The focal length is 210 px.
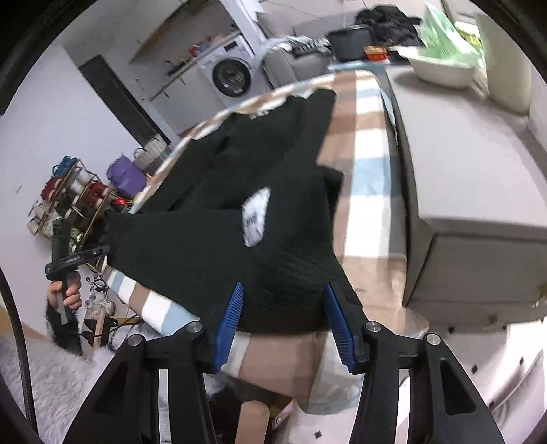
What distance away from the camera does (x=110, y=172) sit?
1.31m

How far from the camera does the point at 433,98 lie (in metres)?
0.16

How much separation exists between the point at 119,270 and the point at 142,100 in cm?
345.7

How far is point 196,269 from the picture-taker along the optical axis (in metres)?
0.22

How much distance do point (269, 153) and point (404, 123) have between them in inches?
8.19

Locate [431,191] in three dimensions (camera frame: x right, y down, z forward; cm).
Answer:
(9.9, -3.0, 11.1)

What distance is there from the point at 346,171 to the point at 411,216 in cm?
10.6

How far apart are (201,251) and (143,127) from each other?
3401mm

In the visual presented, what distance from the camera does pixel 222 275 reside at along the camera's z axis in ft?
0.66

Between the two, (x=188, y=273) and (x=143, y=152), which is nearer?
(x=188, y=273)

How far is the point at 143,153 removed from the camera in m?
1.50

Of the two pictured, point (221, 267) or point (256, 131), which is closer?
point (221, 267)

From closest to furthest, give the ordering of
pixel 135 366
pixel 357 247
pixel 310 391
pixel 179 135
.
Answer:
pixel 135 366 → pixel 310 391 → pixel 357 247 → pixel 179 135

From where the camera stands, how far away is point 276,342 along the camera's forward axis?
156mm

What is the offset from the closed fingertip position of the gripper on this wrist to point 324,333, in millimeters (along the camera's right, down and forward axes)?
(31, 37, 16)

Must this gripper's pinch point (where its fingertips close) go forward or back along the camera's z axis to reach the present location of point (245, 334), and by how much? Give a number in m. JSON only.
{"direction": "forward", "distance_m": 0.040}

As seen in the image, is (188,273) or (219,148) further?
(219,148)

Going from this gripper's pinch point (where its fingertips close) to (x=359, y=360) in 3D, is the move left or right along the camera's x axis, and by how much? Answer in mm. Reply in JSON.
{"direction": "right", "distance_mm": 27}

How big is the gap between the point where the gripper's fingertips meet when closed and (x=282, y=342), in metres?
0.06

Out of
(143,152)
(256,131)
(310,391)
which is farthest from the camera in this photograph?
(143,152)

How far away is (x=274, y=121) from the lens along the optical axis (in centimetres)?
35.4

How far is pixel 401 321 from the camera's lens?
0.13 metres

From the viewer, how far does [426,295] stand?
206 mm

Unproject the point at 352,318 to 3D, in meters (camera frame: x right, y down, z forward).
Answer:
(0.031, 0.036, 0.084)

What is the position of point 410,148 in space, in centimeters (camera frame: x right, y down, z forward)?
(10.5, -7.2, 13.8)

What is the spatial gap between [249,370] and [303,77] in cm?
204.1

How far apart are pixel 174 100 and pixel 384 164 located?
11.296 ft
